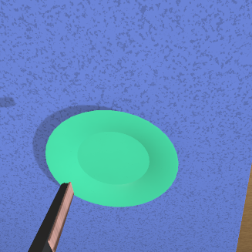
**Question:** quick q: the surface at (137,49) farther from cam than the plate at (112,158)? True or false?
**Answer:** false

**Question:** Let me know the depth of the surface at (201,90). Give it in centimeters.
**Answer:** approximately 23.2 cm

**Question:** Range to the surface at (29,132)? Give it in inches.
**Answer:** approximately 11.4 in

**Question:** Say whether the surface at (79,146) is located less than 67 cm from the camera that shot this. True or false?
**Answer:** true

